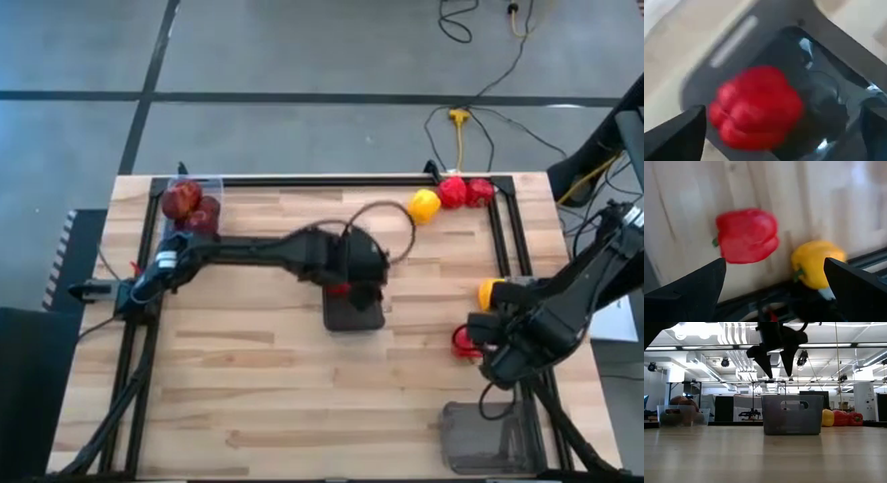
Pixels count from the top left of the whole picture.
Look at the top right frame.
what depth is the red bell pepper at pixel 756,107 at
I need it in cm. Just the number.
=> 19.1
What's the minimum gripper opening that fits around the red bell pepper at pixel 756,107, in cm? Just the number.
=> 7.2
